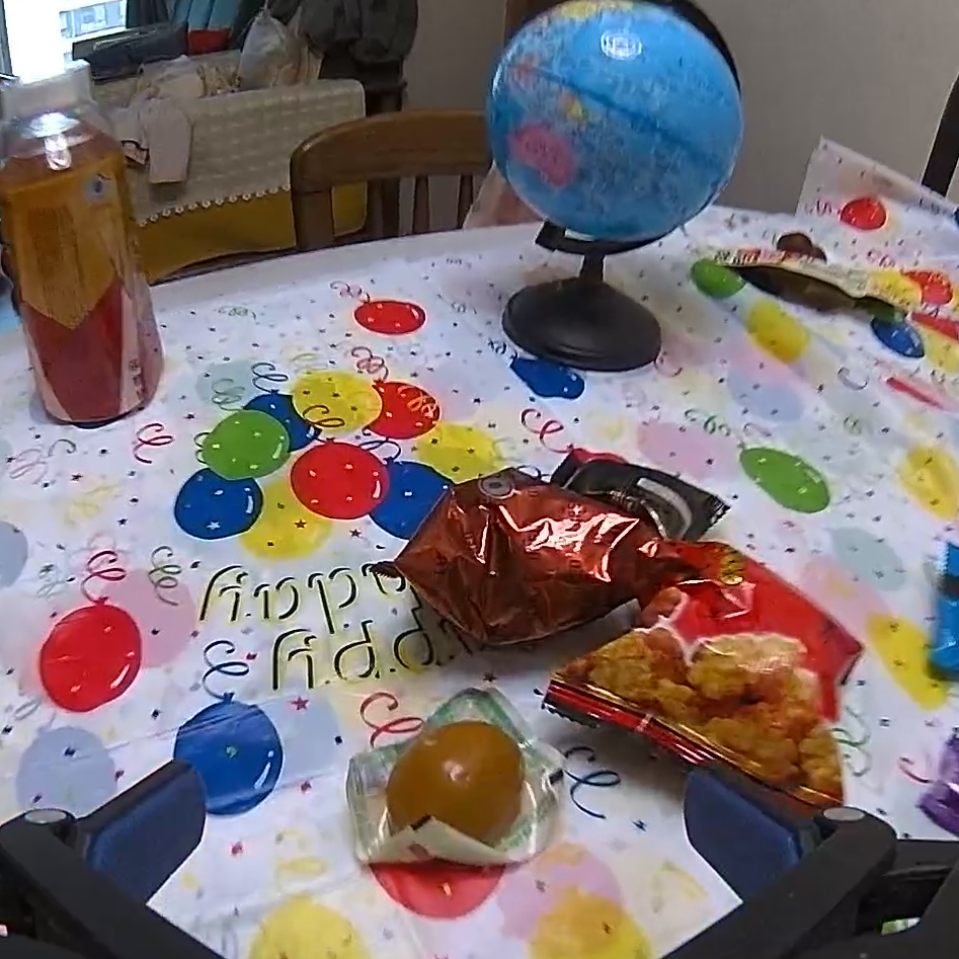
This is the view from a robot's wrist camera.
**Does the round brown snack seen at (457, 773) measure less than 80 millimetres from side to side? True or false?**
True.

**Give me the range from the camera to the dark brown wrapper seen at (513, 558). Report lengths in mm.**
~241 millimetres.

